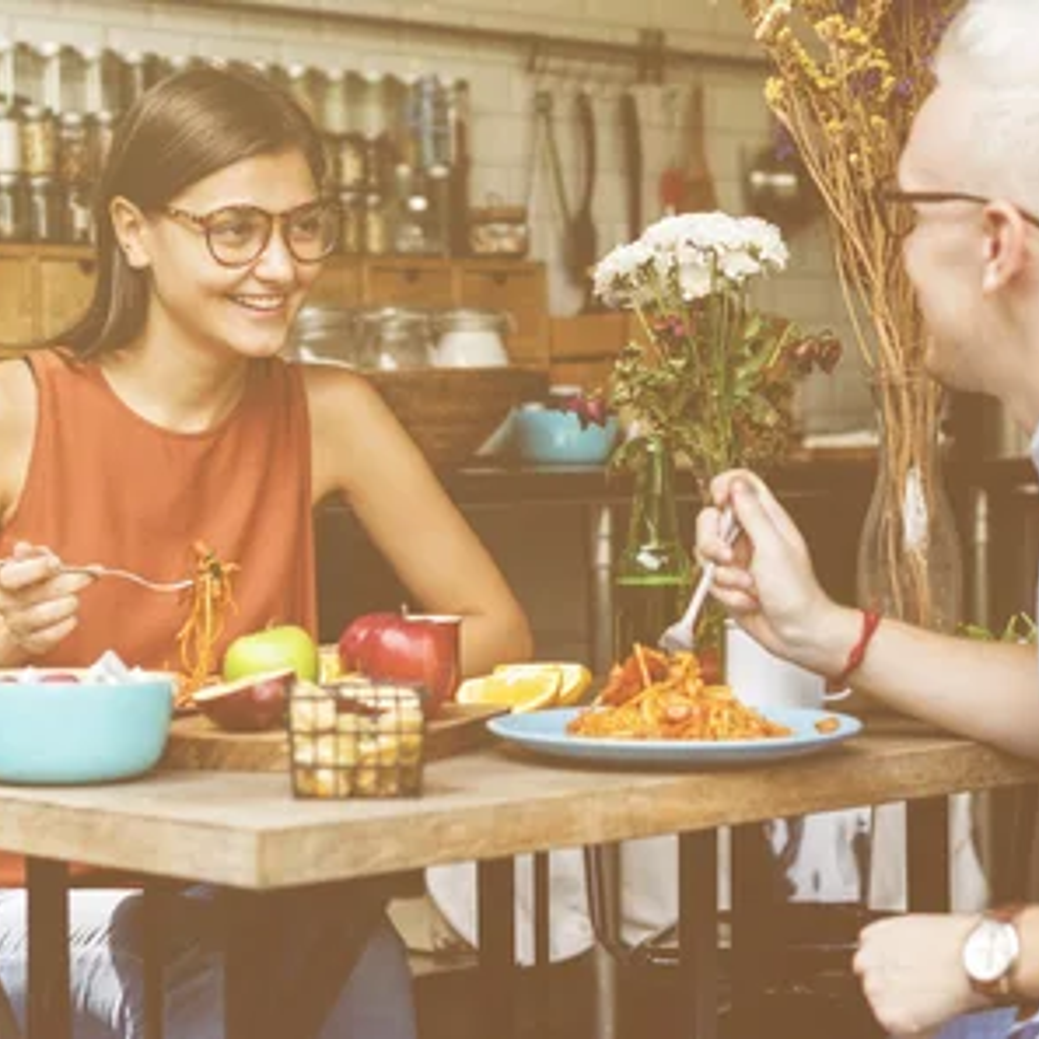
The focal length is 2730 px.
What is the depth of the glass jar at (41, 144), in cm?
564.6
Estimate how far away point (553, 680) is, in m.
2.772
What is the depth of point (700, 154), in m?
7.297
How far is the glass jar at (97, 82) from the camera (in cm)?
590.6
